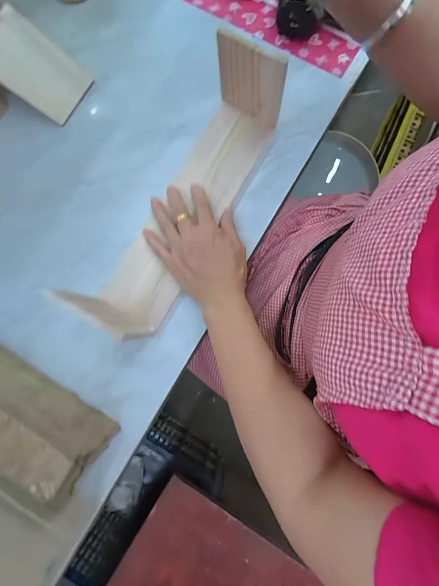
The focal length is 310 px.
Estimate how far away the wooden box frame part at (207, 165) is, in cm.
38.5
